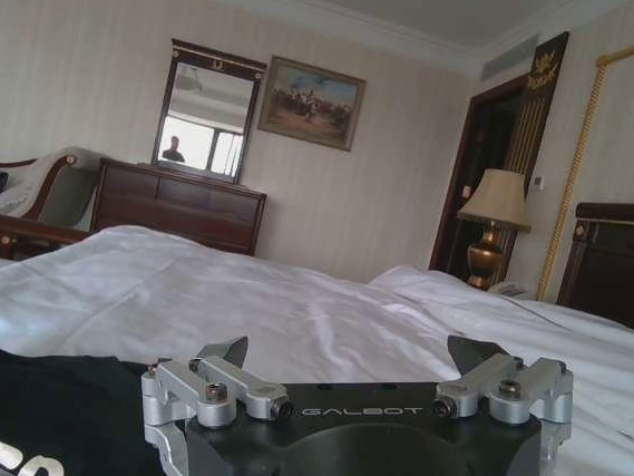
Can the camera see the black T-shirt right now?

yep

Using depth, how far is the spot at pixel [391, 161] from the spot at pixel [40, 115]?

2.79 m

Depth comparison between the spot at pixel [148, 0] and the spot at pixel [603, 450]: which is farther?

the spot at pixel [148, 0]

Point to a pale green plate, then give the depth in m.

can't see any pale green plate

